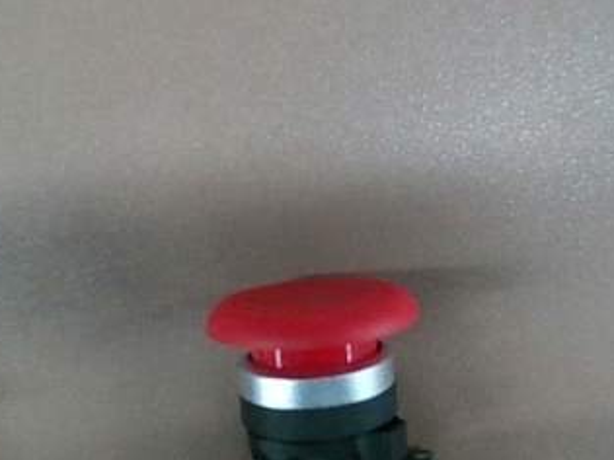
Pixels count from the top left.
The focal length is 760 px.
Along whichever side is longest, how long is the red button? Tell me briefly.
Looks like 0.040 meters.

Give me the depth of the red button. Answer in a sentence.
The camera is 0.140 meters from the red button.

